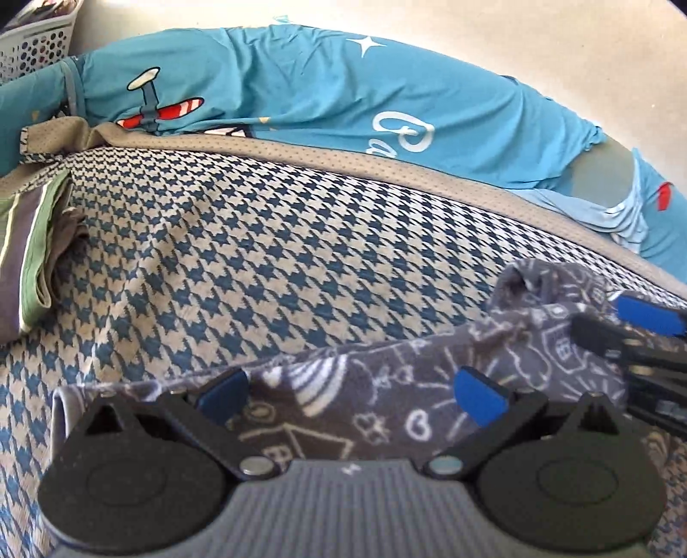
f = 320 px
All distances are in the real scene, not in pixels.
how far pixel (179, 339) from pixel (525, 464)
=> 188 mm
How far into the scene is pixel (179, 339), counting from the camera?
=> 175 mm
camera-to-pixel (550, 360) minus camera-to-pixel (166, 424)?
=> 84 mm
